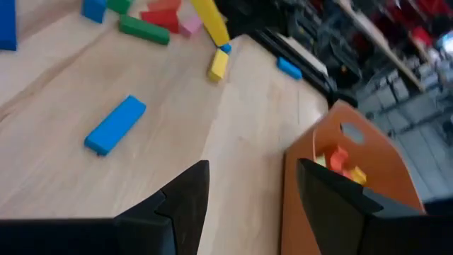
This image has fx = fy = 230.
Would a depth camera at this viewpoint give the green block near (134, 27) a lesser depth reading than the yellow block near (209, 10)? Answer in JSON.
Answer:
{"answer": "no"}
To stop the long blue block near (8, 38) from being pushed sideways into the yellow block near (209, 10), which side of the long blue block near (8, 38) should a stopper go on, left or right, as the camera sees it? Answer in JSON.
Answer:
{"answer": "right"}
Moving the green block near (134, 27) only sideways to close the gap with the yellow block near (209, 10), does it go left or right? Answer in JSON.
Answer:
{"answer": "right"}
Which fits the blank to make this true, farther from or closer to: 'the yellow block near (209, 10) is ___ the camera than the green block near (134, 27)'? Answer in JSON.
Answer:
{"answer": "closer to"}
